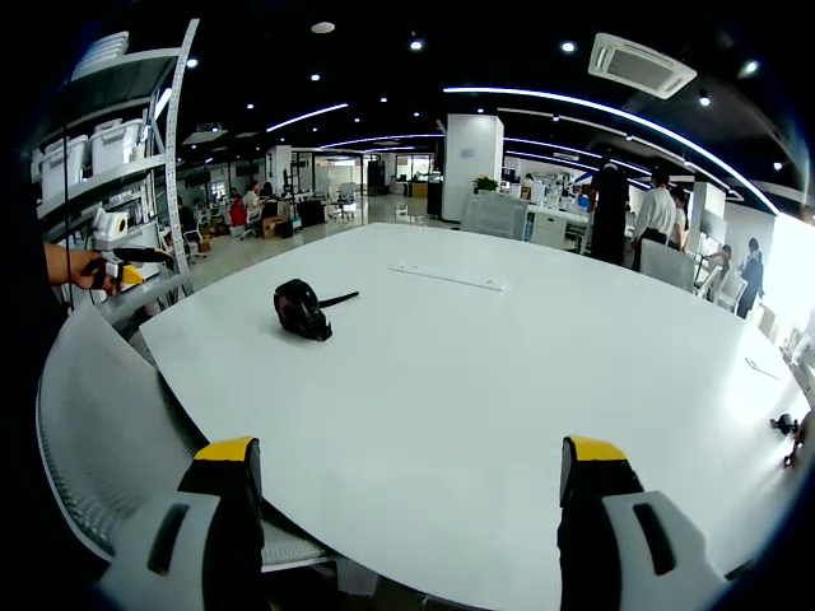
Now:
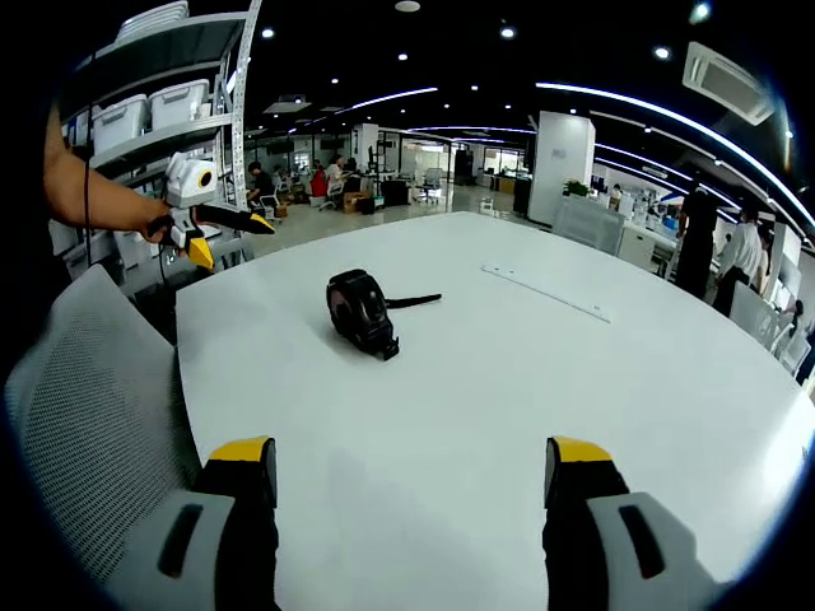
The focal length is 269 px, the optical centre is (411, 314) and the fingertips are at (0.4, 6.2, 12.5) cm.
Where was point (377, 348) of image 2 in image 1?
[316, 333]
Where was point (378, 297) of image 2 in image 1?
[312, 296]
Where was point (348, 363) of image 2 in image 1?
[297, 347]
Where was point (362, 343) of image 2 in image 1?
[305, 331]
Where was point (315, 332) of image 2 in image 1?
[267, 332]
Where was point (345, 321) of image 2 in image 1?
[290, 318]
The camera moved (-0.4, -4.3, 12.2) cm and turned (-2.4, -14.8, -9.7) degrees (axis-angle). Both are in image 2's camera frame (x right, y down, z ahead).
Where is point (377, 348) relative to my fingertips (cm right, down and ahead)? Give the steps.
In image 1: (316, 333)
Lens distortion: small
Without the rotation = (316, 333) rotated by (2.4, 14.8, 9.7) degrees = (388, 311)
Parallax in y = 311 - 348 = -37 px
Pixels from centre = 311 - 314 = -3 px
Depth = (focal length * move down - pixels from centre * move ahead) / parallax = (269 * (-4.3) - (-3) * 12.2) / (-37) = (-1156.7 - (-36.6)) / (-37) = -1120.1 / (-37) = 30.3 cm
Right of the camera = (x - centre x) * depth / focal length = (377 - 411) * 30.3 / 269 = -3.8 cm
Down from the camera = (y - centre y) * depth / focal length = (348 - 314) * 30.3 / 269 = 3.8 cm
From the fingertips = (right, down, depth) - fingertips = (-3.8, 3.8, 30.3) - (0.4, 6.2, 12.5) = (-4.2, -2.4, 17.8) cm
Is that point where the fingertips would close? no
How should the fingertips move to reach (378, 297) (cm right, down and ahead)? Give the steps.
In image 1: (312, 296)
Lens distortion: too large to triangulate
Depth ≈ 30.6 cm
Right of the camera = (x - centre x) * depth / focal length = (378 - 411) * 30.6 / 269 = -3.8 cm
Down from the camera = (y - centre y) * depth / focal length = (297 - 314) * 30.6 / 269 = -1.9 cm
From the fingertips = (right, down, depth) - fingertips = (-3.8, -1.9, 30.6) - (0.4, 6.2, 12.5) = (-4.2, -8.1, 18.1) cm
Is that point where the fingertips would close? no
